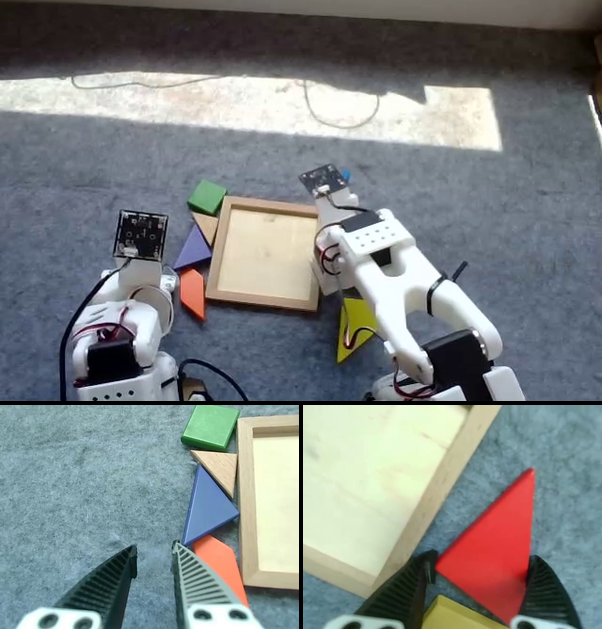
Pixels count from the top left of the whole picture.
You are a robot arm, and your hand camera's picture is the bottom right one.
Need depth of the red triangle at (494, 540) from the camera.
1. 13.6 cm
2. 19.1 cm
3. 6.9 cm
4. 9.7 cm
4.
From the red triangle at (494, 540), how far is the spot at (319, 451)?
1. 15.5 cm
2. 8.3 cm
2.
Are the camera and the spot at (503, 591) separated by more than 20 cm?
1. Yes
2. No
2.
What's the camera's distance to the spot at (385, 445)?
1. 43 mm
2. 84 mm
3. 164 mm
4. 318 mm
2.
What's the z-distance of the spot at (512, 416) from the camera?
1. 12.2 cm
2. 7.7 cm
2.
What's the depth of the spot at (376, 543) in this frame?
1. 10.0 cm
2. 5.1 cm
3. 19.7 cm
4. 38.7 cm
1.
